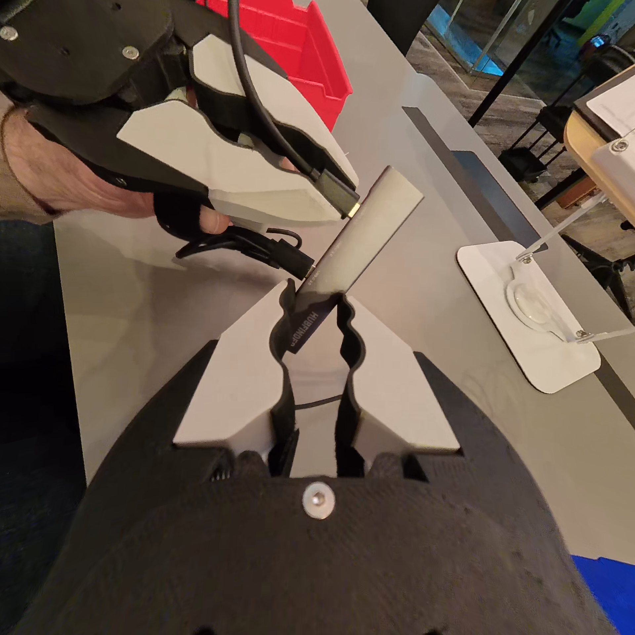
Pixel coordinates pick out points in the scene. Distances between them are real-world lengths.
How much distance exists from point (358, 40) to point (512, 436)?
854 millimetres

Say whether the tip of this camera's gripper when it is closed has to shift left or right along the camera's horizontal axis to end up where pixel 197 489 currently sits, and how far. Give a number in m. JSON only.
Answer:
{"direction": "left", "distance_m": 0.023}

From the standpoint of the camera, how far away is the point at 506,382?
1.061 ft

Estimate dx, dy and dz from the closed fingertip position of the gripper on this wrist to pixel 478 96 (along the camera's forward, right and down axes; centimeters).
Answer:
(245.9, 157.3, -215.2)

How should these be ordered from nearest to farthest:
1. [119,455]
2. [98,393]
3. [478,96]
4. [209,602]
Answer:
1. [209,602]
2. [119,455]
3. [98,393]
4. [478,96]

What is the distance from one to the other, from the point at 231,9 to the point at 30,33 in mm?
77

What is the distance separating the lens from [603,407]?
0.35 metres

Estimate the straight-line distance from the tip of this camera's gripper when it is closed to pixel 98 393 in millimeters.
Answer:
187

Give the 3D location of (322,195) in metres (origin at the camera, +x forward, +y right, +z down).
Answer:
(0.116, 0.002, -0.053)

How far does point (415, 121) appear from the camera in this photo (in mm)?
537

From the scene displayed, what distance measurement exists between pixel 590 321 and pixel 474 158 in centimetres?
37.3

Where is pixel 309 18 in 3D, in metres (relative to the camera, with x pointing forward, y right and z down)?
(0.379, -0.012, -0.425)

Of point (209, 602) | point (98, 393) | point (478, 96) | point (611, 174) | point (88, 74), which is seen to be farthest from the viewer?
point (478, 96)

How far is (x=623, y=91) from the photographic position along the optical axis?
0.26 meters

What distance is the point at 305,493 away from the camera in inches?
2.01

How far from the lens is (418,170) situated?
0.47 meters

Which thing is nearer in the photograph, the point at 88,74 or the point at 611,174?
the point at 88,74

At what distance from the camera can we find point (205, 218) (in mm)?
128

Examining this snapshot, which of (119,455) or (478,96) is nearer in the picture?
(119,455)

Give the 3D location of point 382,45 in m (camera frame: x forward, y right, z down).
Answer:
(0.666, 0.162, -0.681)

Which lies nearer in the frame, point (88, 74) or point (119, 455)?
point (119, 455)

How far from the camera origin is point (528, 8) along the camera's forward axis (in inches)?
110.42

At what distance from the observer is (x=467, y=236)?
0.43 m

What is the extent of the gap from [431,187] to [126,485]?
0.53m

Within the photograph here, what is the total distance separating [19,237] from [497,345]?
0.55 meters

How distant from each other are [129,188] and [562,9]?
198.8cm

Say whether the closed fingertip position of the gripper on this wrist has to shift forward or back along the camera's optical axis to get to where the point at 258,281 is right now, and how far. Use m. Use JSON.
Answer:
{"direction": "forward", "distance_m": 0.128}
